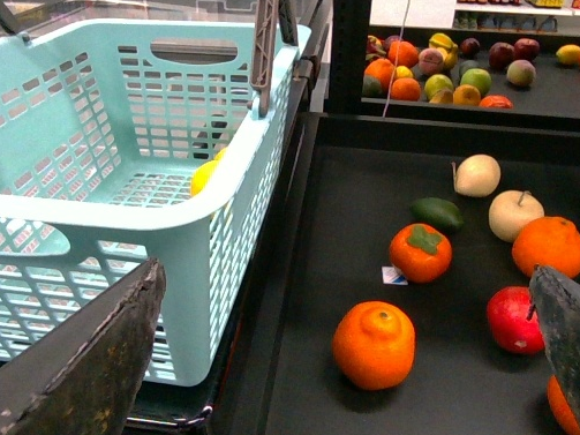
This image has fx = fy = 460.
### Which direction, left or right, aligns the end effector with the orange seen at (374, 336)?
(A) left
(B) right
B

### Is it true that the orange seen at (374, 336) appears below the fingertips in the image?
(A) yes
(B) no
A

